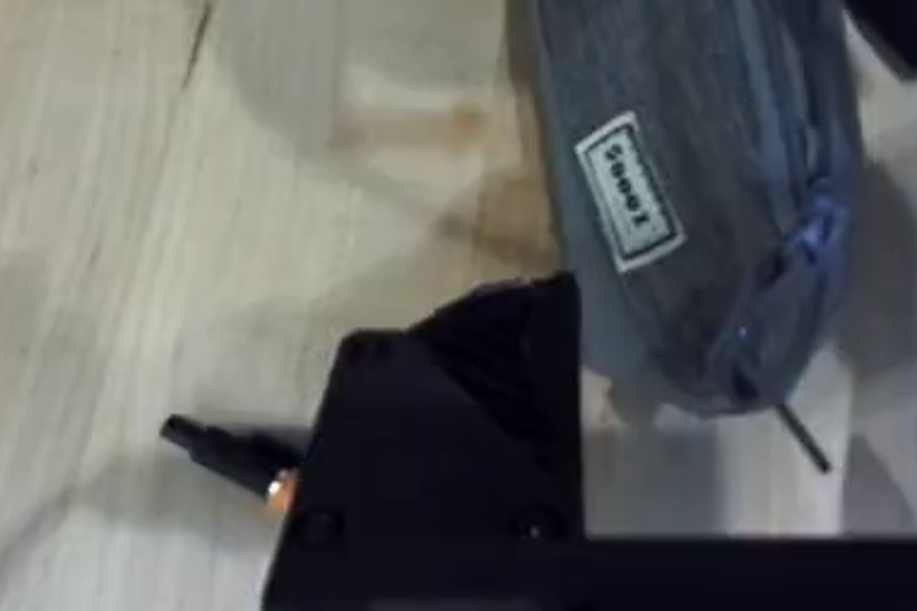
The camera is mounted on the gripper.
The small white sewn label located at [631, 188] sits 8.6 in from the camera.
